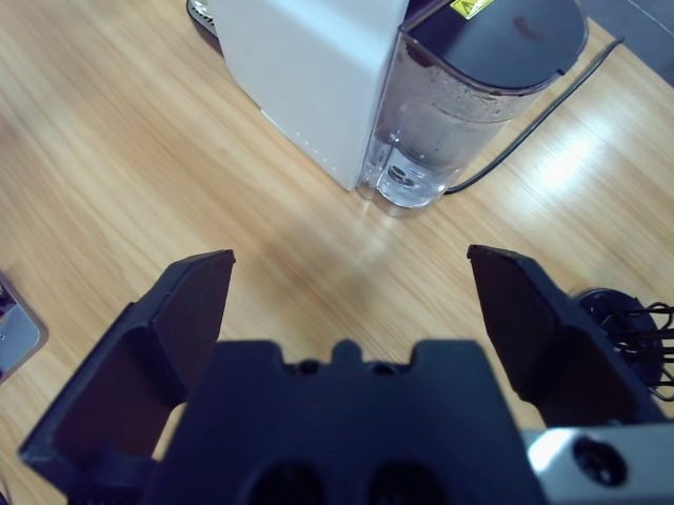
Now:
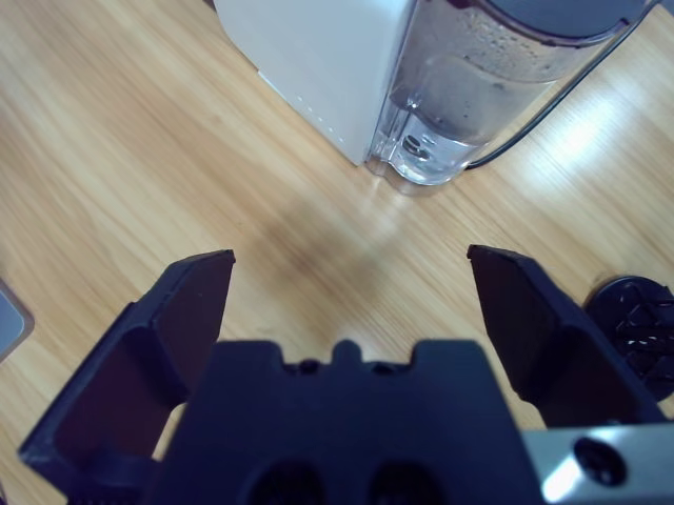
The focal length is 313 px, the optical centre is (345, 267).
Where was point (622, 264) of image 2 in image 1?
[594, 278]
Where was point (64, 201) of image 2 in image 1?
[82, 223]
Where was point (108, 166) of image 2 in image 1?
[124, 192]
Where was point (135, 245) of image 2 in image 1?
[146, 263]
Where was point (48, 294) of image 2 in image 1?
[64, 307]
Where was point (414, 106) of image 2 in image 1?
[396, 141]
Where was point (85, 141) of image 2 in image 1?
[103, 170]
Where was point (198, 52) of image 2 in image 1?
[207, 92]
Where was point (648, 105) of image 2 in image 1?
[612, 135]
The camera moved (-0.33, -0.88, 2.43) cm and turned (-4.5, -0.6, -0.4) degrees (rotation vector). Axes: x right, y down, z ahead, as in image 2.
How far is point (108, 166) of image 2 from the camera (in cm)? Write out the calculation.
Match in image 1: (124, 192)
Lens distortion: small
Without the rotation = (124, 192) rotated by (4.5, 0.6, 0.4) degrees = (125, 165)
Disparity in x = 125 − 108 = 17 px
Pixels from centre = 125 − 345 = -220 px
Depth = (focal length × move right − pixels from centre × move ahead) / disparity = (313 × (-0.33) − (-220) × 2.43) / 17 = (-103.29 − (-534.6)) / 17 = 431.31 / 17 = 25.4 cm
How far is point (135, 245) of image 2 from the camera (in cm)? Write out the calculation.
Match in image 1: (146, 263)
Lens distortion: small
Without the rotation = (146, 263) rotated by (4.5, 0.6, 0.4) degrees = (150, 237)
Disparity in x = 150 − 135 = 15 px
Pixels from centre = 150 − 345 = -195 px
Depth = (focal length × move right − pixels from centre × move ahead) / disparity = (313 × (-0.33) − (-195) × 2.43) / 15 = (-103.29 − (-473.85)) / 15 = 370.56 / 15 = 24.7 cm
